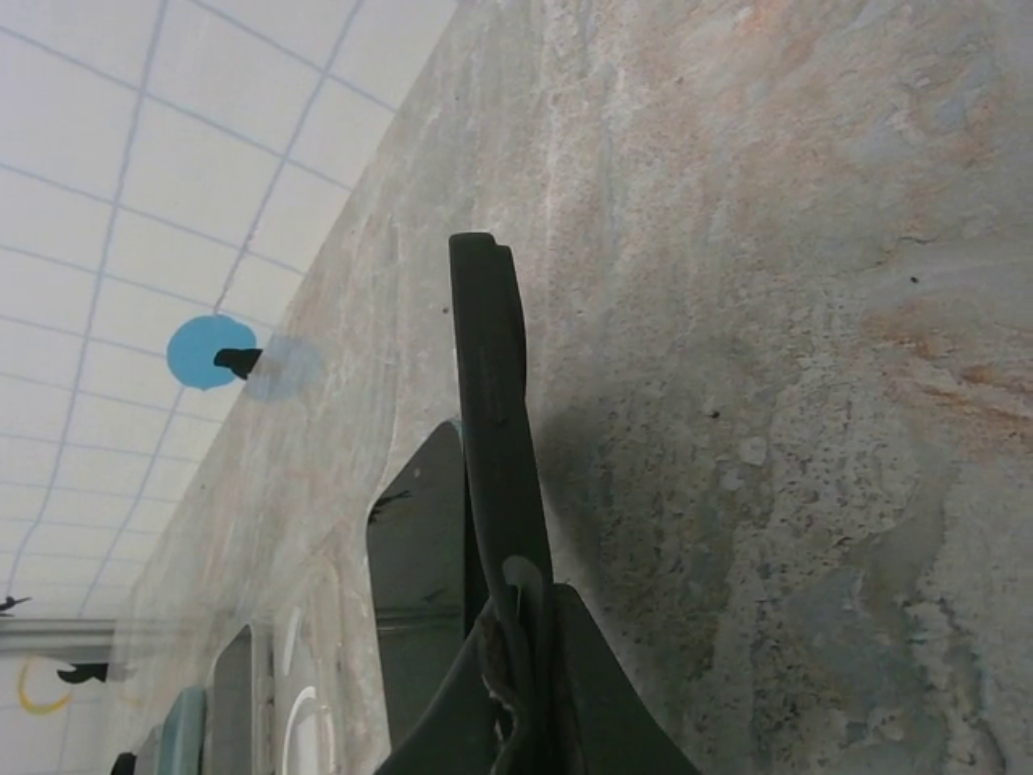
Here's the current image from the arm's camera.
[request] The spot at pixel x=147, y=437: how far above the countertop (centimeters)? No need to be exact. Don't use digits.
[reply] Five centimetres.
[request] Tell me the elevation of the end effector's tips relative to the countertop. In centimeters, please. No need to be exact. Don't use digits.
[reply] Five centimetres.
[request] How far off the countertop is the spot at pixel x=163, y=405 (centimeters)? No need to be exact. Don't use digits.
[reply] Four centimetres.
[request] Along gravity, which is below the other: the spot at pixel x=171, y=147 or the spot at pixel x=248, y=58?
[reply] The spot at pixel x=248, y=58.
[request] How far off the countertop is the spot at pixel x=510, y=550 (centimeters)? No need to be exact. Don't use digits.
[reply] Six centimetres.
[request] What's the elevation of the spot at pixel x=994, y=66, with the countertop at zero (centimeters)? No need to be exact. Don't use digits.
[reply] Zero centimetres.
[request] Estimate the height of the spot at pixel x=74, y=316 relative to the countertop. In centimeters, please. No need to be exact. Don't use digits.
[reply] Twelve centimetres.
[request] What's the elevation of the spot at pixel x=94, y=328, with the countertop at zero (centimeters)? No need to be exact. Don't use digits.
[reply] Ten centimetres.
